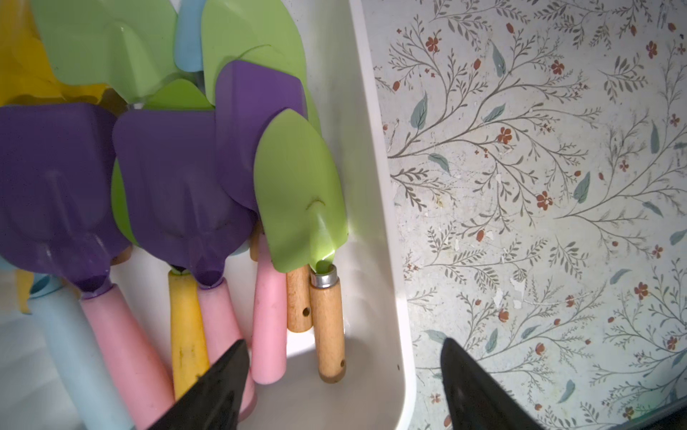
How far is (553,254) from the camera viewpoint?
0.808 ft

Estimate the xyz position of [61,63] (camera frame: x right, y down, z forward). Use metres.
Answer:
(-0.156, -0.078, 0.133)

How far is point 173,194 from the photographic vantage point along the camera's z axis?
0.14 meters

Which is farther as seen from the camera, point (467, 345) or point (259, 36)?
point (467, 345)

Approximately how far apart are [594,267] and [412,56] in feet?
0.91

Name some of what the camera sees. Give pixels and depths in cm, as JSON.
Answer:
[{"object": "box wall", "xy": [386, 222], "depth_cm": 13.6}]

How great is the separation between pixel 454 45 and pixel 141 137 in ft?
0.83

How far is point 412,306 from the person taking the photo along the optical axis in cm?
21.9

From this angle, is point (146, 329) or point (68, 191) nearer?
point (68, 191)

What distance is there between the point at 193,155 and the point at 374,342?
167 mm

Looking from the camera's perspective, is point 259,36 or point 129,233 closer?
point 129,233

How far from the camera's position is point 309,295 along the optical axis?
0.576ft

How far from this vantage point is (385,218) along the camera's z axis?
13.6 centimetres

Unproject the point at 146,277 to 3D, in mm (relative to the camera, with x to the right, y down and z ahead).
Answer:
(-143, 43, 174)

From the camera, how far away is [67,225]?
128 millimetres

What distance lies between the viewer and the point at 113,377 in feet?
0.47

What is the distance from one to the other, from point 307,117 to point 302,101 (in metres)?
0.01

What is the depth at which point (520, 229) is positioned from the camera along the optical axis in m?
0.24
